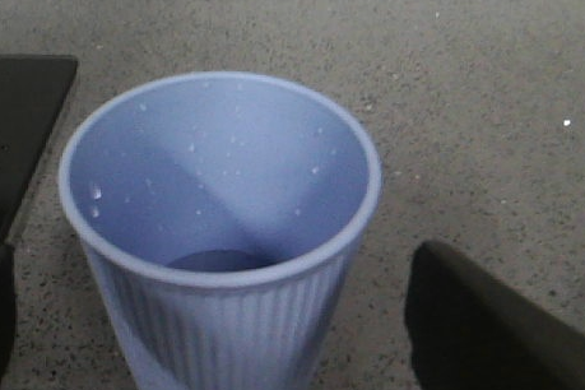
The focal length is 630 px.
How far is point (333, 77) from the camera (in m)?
0.40
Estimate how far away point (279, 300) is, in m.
0.15
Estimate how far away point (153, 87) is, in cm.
19.8
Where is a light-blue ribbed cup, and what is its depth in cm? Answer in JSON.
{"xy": [221, 210], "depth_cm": 22.8}
